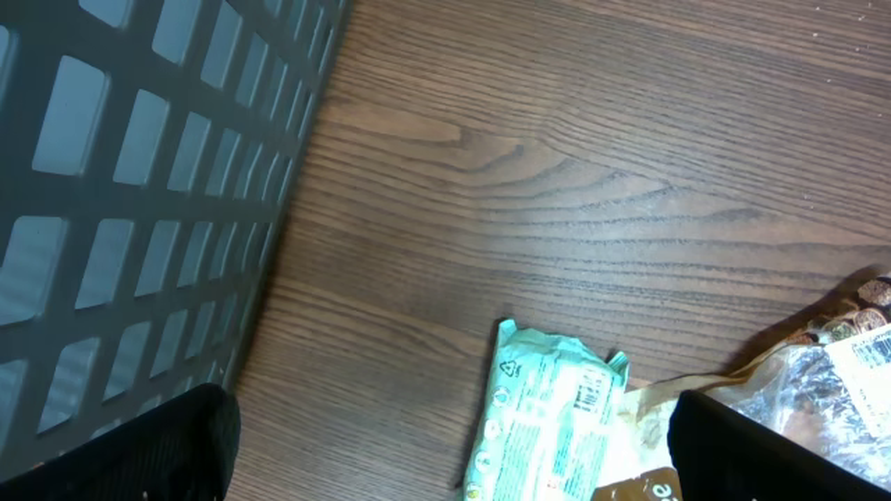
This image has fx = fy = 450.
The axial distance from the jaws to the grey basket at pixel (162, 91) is 7 centimeters.
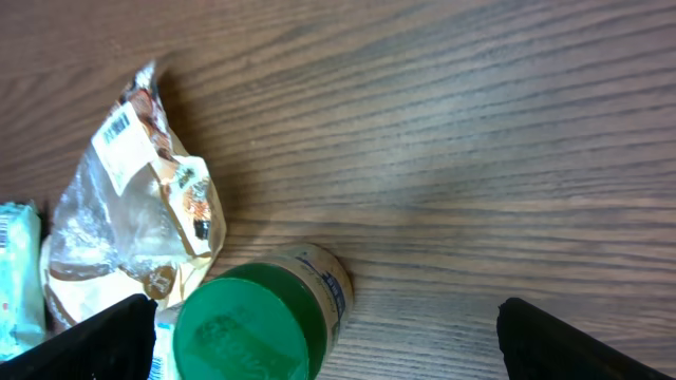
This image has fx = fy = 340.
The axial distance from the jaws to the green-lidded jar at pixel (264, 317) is 3 centimeters.
